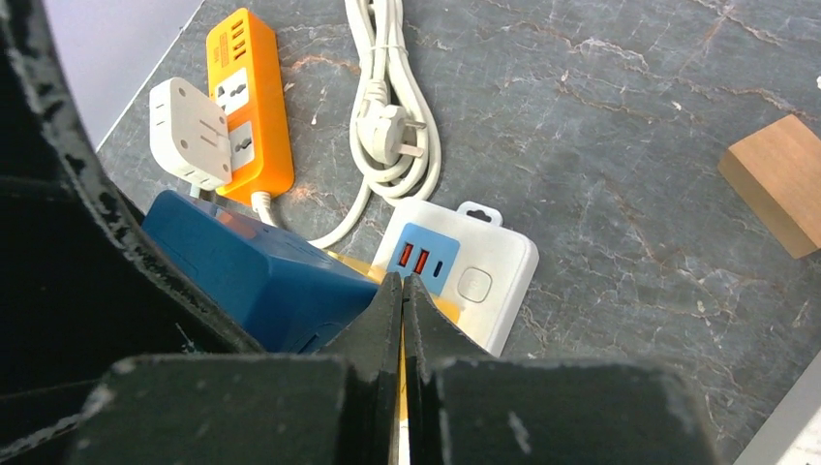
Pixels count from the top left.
To slide the orange socket block at (x=240, y=43) horizontally in the image until it touches the white power strip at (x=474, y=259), which way does the orange socket block at (x=240, y=43) move, right or left? Format: JSON
=> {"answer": "right"}
Measuring how far the wooden block at (x=771, y=164) is from the white power strip, with the tape's end hooked on the white power strip, which way does the tape run across the photo: right or left? Format: JSON
=> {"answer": "right"}
Someone says the orange socket block at (x=240, y=43) is nearer to the camera than the white power strip. Are they right? Format: JSON
=> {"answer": "no"}
With y pointing up, when moving the mouse from the orange socket block at (x=240, y=43) to the wooden block at (x=771, y=164), is the vertical offset negative or positive? Format: JSON
=> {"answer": "negative"}
Which has fewer pixel columns between it and the image's right edge: the orange socket block at (x=240, y=43) or the wooden block at (x=771, y=164)? Format: JSON
=> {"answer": "the wooden block"}
In a depth visualization where nearer surfaces are drawn brighter, which would appear brighter, the white power strip or the orange socket block at (x=240, y=43)? Format: JSON
=> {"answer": "the white power strip"}
